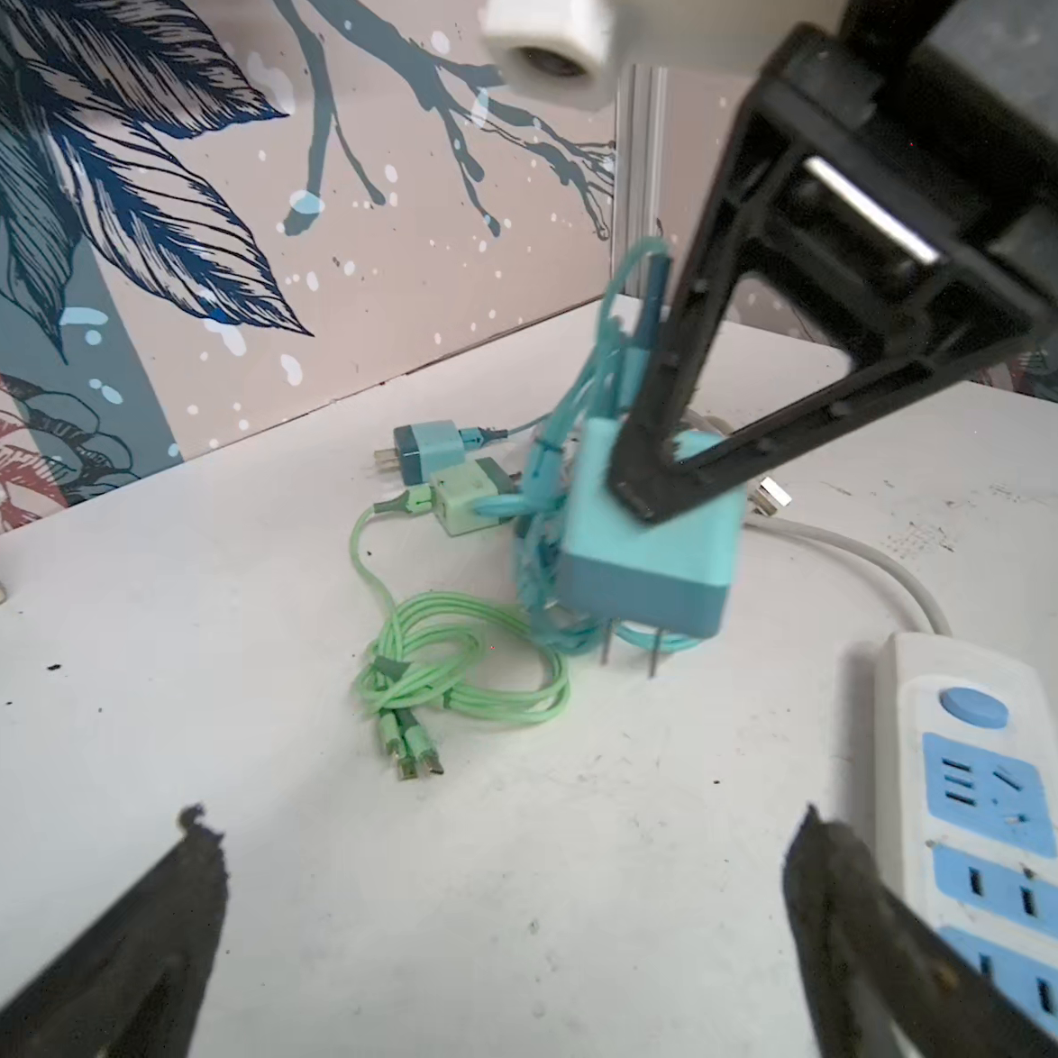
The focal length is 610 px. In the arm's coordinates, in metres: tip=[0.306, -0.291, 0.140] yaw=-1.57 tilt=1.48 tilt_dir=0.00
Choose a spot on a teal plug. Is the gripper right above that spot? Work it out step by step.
Teal plug: pixel (652, 578)
Spot straight below the gripper: below the image
Error right in the image ≈ 0.039 m
Error up in the image ≈ 0.063 m
Image right, in the arm's axes = (cos(yaw), sin(yaw)) = (cos(-1.57), sin(-1.57)) = (0.001, -1.000)
Image up, in the arm's axes = (-sin(yaw), cos(yaw)) = (1.000, 0.001)
Move = error right · image right + error up · image up = 0.039 · (0.001, -1.000) + 0.063 · (1.000, 0.001) = (0.063, -0.039) m
New position = tip + move = (0.306, -0.291) + (0.063, -0.039) = (0.369, -0.330) m
Distance to move = √(0.063² + (-0.039)²) = 0.074 m
Lined up (within 0.02 m)? 0.074 ≥ 0.02, so no
